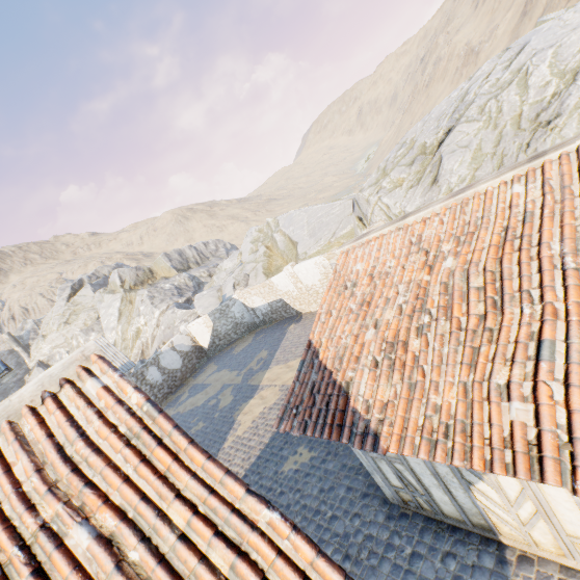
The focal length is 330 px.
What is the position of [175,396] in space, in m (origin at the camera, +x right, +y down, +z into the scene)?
(-8.01, 7.40, 22.62)

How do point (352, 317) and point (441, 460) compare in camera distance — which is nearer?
point (441, 460)

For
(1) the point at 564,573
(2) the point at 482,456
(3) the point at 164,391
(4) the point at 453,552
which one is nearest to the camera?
(2) the point at 482,456

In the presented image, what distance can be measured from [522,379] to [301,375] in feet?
11.6

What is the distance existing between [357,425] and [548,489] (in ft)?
7.46

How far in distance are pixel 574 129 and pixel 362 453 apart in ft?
37.1

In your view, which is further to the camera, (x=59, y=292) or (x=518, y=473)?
(x=59, y=292)

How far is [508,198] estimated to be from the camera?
16.3 ft

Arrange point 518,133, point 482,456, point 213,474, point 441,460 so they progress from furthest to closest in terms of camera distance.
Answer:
point 518,133, point 441,460, point 482,456, point 213,474

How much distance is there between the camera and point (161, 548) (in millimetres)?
2385

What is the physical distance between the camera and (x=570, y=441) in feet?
9.27

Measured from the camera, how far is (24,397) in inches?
122

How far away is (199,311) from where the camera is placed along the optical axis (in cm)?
2860

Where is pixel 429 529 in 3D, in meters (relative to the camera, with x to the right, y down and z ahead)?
(2.47, 4.26, 6.00)

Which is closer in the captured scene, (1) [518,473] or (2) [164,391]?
(1) [518,473]

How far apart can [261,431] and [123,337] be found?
35.4 metres

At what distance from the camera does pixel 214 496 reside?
2.58 m

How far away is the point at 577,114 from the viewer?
10.5 m

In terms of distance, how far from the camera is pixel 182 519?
2504 mm

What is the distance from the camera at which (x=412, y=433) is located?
12.5 ft

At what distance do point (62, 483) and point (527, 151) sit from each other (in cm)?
1404

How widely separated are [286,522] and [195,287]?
3974 cm

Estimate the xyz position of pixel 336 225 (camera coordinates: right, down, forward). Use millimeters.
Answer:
(2884, -4111, 21311)
